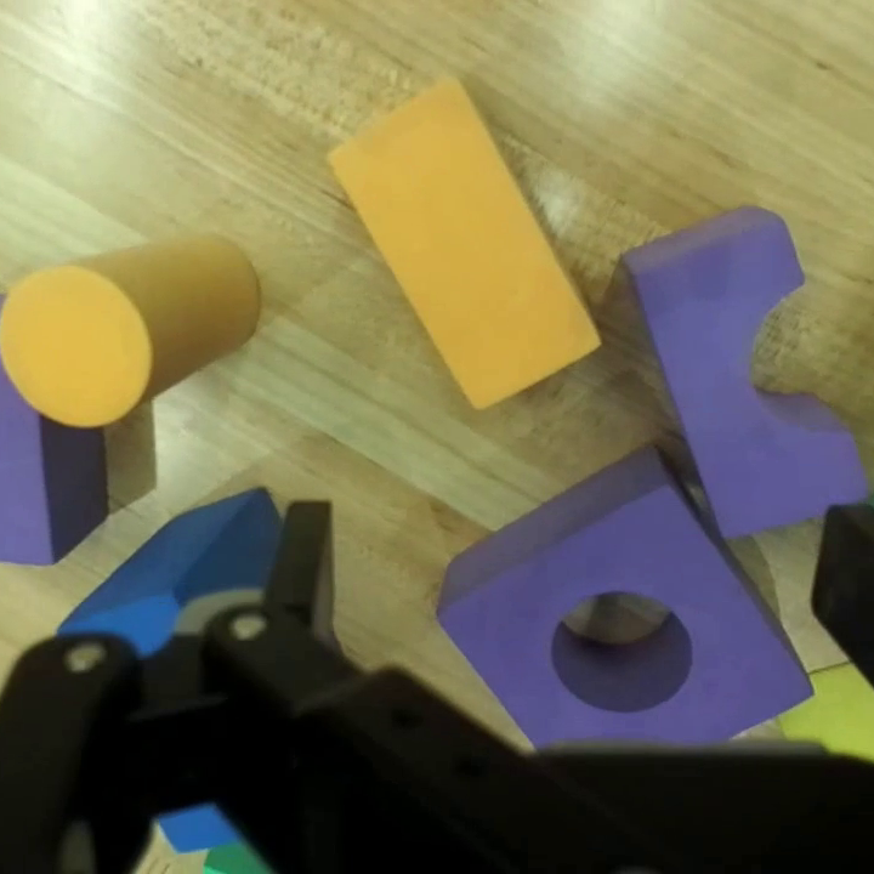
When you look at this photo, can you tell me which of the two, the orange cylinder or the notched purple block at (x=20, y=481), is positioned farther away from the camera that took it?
notched purple block
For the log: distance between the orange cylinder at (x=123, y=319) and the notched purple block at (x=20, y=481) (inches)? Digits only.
3.5
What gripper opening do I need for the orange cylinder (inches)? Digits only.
1.4
